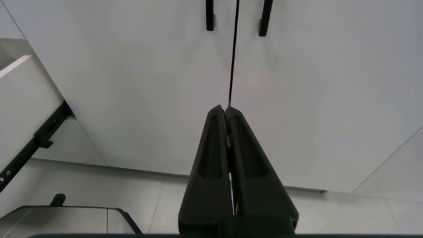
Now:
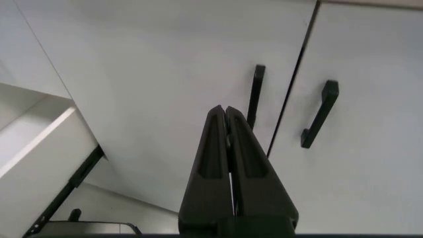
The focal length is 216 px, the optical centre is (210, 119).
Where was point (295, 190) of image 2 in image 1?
[265, 107]
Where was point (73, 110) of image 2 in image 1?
[28, 56]
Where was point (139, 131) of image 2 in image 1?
[104, 67]
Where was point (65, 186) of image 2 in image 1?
[31, 141]
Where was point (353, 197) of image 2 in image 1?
[317, 102]
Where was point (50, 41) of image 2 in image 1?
out of view
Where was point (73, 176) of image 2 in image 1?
[38, 131]
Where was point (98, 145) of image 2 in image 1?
[64, 102]
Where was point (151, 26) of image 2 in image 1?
out of view
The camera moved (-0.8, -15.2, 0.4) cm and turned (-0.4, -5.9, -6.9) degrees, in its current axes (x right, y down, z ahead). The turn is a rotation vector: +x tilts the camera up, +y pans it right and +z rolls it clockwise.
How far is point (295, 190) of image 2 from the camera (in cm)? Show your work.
In image 1: (265, 107)
Lens distortion: small
Without the rotation = (265, 107) rotated by (0.4, 5.9, 6.9) degrees = (291, 113)
Parallax in y = 113 - 190 = -77 px
Pixels from centre = 113 - 119 = -6 px
Depth = (focal length * move down - pixels from centre * move ahead) / parallax = (216 * (-15.2) - (-6) * 0.4) / (-77) = (-3283.2 - (-2.4)) / (-77) = -3280.8 / (-77) = 42.6 cm
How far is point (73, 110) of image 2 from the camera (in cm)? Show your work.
In image 1: (28, 56)
Lens distortion: small
Without the rotation = (28, 56) rotated by (0.4, 5.9, 6.9) degrees = (71, 40)
Parallax in y = 40 - 110 = -70 px
Pixels from centre = 40 - 119 = -79 px
Depth = (focal length * move down - pixels from centre * move ahead) / parallax = (216 * (-15.2) - (-79) * 0.4) / (-70) = (-3283.2 - (-31.6)) / (-70) = -3251.6 / (-70) = 46.5 cm
